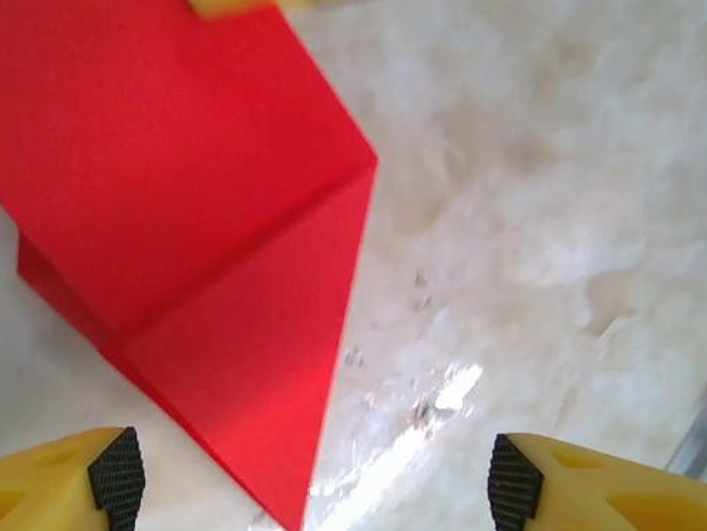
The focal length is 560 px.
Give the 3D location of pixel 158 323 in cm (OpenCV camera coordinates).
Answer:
(-5.6, 1.7, 15.7)

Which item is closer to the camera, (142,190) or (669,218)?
(142,190)

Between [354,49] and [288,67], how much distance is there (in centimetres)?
9.6

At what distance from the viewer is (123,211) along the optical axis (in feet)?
0.507

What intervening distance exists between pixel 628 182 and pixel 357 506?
20.8cm

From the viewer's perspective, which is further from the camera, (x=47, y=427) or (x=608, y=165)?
(x=608, y=165)

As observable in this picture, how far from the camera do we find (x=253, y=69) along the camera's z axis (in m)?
0.162

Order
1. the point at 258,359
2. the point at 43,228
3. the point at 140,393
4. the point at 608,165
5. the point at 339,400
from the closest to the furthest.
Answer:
1. the point at 43,228
2. the point at 258,359
3. the point at 140,393
4. the point at 339,400
5. the point at 608,165

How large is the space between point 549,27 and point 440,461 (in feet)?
0.729

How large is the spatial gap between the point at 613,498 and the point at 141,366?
0.412 feet

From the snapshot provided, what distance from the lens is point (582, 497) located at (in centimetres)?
7.1

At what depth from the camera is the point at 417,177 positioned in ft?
0.821

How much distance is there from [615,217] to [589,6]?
0.117 meters

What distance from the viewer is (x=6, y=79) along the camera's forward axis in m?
0.144

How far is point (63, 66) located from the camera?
147mm

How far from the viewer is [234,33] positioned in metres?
0.159

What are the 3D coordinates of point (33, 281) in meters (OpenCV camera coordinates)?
(-0.110, 0.005, 0.184)

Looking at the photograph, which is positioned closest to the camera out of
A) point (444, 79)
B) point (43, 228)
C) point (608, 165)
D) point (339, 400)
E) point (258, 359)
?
point (43, 228)

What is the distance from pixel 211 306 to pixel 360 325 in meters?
0.081

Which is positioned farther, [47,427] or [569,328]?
[569,328]

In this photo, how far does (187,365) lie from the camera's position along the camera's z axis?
0.533 feet

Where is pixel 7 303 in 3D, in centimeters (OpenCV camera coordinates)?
(-11.9, 1.3, 18.3)

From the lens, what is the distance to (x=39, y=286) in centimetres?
18.4
